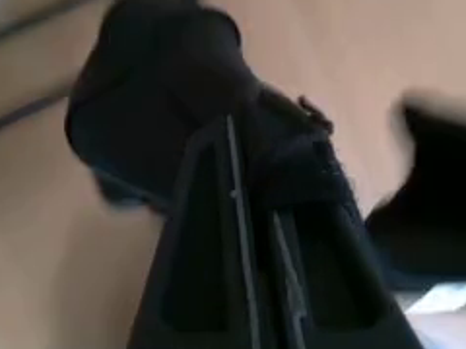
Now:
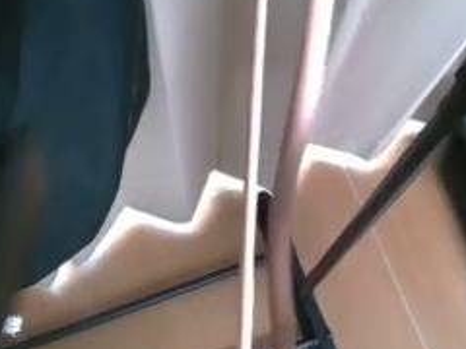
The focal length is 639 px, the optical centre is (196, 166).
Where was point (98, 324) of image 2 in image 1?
[12, 35]
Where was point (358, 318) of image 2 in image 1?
[240, 15]
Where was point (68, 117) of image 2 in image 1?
out of view
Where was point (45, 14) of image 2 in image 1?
out of view
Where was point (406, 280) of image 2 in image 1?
out of view
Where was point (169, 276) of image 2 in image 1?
out of view
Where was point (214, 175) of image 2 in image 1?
out of view
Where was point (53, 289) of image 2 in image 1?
out of view
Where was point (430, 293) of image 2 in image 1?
out of view
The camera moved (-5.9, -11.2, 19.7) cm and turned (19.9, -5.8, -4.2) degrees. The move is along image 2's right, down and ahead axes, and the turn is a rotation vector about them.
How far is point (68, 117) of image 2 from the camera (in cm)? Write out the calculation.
Same point in image 1: out of view, so can't triangulate
Depth by eye: about 43.0 cm
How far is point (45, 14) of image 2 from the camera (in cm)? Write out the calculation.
Same point in image 1: out of view, so can't triangulate
Depth by eye: about 37.4 cm
